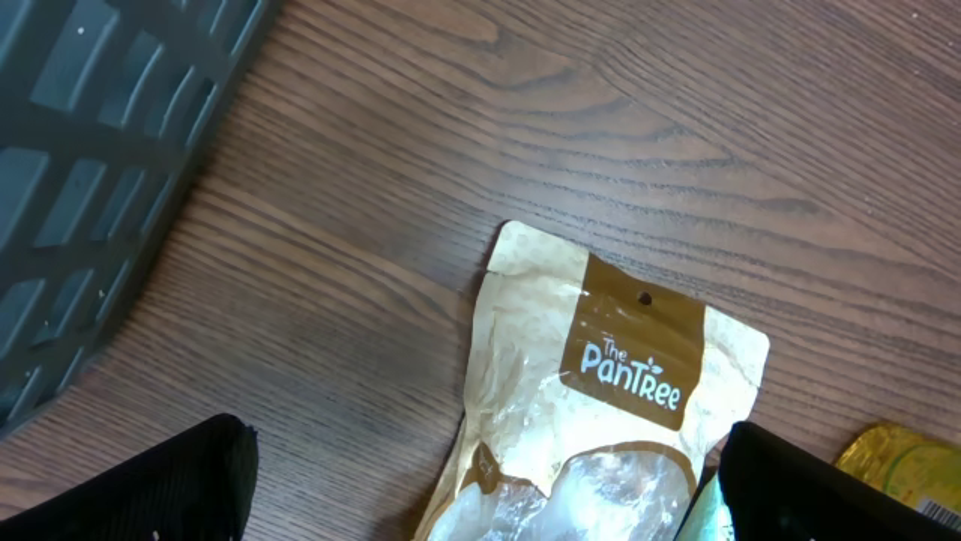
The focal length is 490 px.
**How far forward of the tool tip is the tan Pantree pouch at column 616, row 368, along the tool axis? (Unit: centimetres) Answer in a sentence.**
Only counting the approach direction, the tan Pantree pouch at column 616, row 368 is forward of the fingertip plane by 10.3 centimetres.

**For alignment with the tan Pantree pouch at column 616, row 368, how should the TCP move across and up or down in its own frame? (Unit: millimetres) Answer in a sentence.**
The alignment correction needed for the tan Pantree pouch at column 616, row 368 in the tool frame is 60 millimetres to the right and 60 millimetres down.

